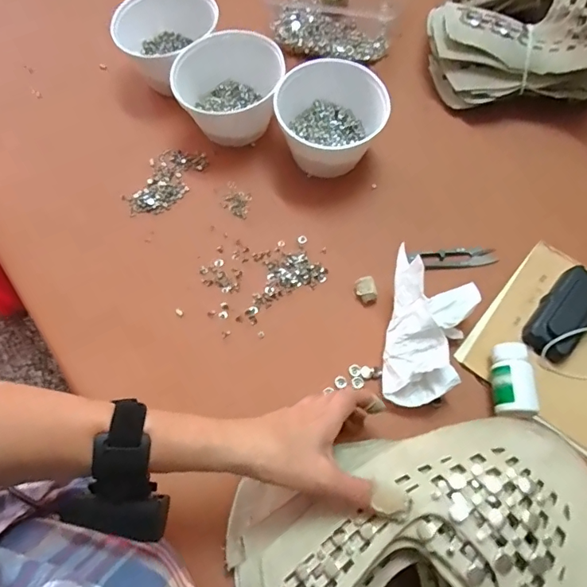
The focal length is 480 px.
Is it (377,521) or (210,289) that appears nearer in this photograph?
(377,521)

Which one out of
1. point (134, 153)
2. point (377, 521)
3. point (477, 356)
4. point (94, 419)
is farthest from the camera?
point (134, 153)

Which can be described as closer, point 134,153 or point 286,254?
point 286,254

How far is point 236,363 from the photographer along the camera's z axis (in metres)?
0.518

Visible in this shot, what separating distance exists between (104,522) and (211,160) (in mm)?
424

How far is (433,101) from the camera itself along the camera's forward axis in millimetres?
635

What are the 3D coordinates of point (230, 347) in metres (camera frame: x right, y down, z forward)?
(-0.067, 0.057, 0.516)

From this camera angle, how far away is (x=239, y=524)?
428 mm

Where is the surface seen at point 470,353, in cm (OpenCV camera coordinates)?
(18.5, 6.3, 50.6)

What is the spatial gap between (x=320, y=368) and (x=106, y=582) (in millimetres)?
295

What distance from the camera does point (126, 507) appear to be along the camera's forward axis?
1.102 feet

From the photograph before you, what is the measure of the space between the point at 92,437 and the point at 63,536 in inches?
3.85

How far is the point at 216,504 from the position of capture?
43.7 cm

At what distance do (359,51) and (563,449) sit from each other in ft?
1.831

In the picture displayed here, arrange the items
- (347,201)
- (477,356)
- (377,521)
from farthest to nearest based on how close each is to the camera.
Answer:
1. (347,201)
2. (477,356)
3. (377,521)

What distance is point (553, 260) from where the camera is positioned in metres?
0.548

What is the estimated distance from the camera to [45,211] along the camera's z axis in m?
0.694

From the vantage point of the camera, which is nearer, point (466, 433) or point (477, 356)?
point (466, 433)

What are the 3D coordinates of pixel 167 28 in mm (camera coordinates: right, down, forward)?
(-169, -356, 650)

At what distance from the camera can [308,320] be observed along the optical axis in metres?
0.539

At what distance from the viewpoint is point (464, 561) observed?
0.340 m

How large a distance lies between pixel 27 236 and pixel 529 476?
0.700 metres

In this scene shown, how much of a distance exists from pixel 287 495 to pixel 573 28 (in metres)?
0.602
